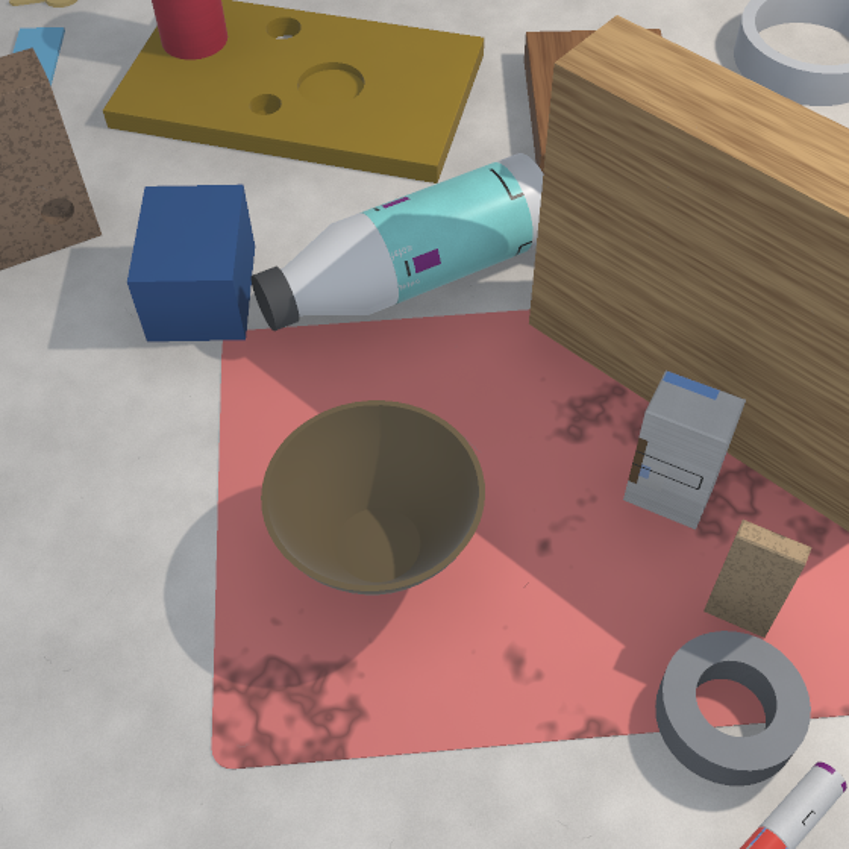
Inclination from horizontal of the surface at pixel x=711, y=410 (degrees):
0 degrees
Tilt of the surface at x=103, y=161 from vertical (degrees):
90 degrees
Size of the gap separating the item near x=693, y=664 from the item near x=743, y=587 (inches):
0.4 in
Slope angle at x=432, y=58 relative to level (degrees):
0 degrees
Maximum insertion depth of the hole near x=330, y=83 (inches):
0.2 in
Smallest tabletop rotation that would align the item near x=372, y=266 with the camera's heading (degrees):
63 degrees
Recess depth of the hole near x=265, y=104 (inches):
0.4 in
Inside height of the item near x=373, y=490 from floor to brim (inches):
1.8 in
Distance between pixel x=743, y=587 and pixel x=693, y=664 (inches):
1.5 in
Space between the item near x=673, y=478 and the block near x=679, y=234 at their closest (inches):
0.9 in
